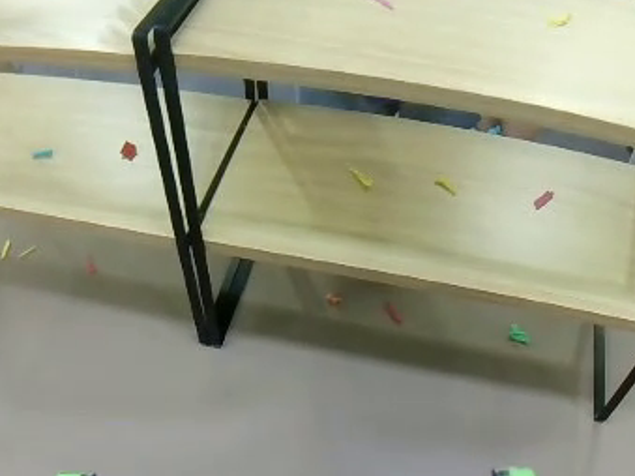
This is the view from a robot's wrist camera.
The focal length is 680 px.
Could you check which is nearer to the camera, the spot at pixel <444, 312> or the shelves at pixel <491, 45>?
The shelves at pixel <491, 45>
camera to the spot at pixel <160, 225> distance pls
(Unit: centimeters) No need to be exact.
About 56cm
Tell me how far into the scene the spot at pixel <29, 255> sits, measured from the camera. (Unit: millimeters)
About 747mm
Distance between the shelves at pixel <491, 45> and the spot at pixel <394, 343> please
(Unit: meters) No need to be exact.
About 0.34m
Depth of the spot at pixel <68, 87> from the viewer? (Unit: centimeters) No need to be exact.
About 70cm
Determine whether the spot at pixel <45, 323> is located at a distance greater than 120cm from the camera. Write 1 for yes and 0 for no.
0
